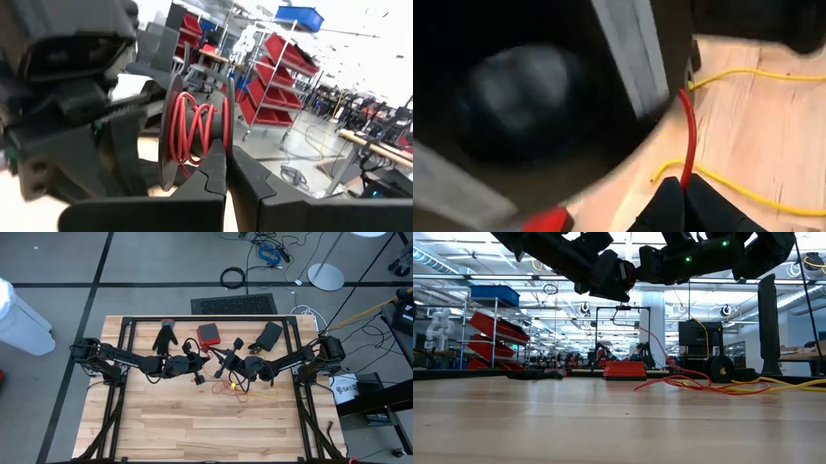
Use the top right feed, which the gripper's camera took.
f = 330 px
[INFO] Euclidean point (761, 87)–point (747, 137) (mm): 85
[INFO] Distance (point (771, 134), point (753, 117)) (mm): 32
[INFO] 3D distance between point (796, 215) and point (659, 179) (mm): 131
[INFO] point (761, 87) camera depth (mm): 387
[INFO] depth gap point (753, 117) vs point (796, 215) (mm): 98
